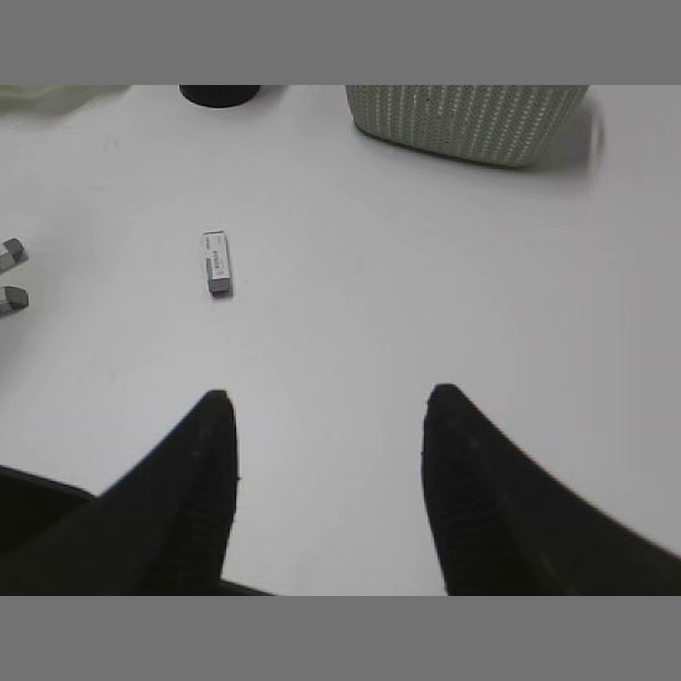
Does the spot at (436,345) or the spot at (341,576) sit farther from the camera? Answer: spot at (436,345)
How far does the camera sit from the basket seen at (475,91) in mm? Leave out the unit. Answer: 440
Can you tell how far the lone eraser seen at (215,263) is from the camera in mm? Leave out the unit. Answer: 411
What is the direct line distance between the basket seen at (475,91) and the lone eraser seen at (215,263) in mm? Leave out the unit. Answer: 228
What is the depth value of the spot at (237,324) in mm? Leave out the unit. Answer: 399
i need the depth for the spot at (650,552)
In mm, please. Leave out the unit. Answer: 70
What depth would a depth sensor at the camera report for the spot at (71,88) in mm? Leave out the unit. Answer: 540
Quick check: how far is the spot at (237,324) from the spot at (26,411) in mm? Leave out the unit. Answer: 133
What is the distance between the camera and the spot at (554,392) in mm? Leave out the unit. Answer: 378
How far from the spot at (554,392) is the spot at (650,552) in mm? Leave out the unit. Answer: 323
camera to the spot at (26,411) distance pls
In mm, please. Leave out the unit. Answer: 359
